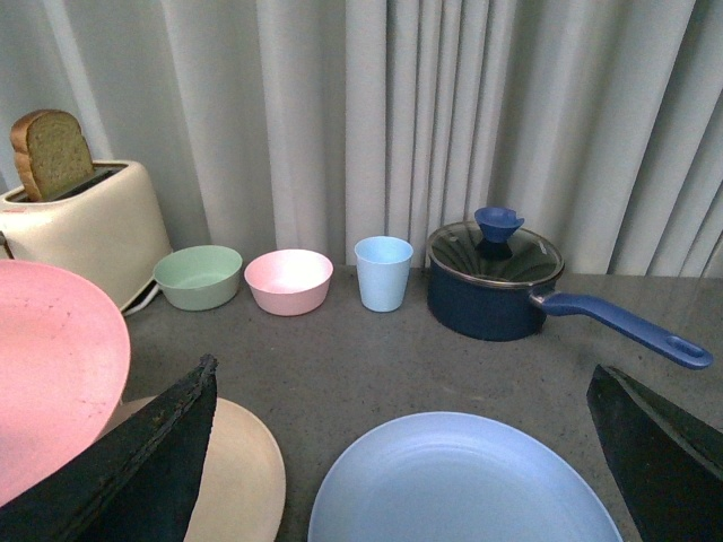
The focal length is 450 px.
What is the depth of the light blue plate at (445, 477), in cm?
36.5
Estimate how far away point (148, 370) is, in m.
0.500
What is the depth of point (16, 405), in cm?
30.3
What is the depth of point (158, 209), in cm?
65.4
